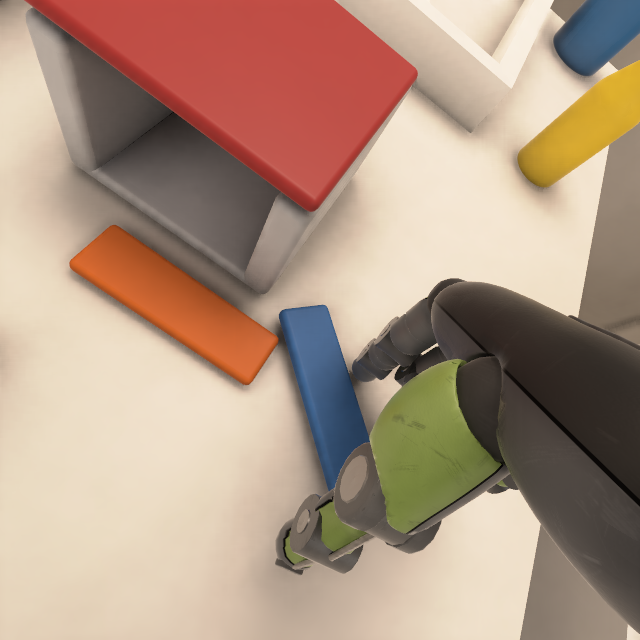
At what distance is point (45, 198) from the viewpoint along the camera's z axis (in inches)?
7.06

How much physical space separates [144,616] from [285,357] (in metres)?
0.119

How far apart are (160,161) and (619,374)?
0.215m

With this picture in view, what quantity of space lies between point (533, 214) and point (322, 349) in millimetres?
248

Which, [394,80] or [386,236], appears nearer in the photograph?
[394,80]

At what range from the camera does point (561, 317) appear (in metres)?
0.087

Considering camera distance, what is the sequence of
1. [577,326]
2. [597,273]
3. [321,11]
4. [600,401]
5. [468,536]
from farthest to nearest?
1. [597,273]
2. [468,536]
3. [321,11]
4. [577,326]
5. [600,401]

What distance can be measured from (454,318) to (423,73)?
0.291 meters

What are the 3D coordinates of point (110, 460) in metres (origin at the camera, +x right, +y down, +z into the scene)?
(-0.087, 0.059, 0.154)

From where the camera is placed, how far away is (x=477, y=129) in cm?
33.4

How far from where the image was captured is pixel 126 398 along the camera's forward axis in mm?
164

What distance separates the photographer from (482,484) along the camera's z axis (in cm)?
8.4

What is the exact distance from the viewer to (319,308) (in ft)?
0.669

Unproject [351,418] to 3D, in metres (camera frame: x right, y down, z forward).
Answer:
(0.016, 0.050, 0.189)

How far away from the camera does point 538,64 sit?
0.422 meters

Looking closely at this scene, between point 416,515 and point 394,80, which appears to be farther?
point 394,80

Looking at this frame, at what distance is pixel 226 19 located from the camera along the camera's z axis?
143mm

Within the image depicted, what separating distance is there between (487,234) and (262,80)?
216mm

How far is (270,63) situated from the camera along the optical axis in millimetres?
144

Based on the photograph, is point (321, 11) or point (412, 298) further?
point (412, 298)

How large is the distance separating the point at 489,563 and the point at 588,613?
12.4 centimetres

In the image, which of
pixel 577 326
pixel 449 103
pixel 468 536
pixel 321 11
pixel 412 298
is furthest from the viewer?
pixel 449 103

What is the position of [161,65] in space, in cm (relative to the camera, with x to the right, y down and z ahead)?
(-5.3, -8.6, 12.5)
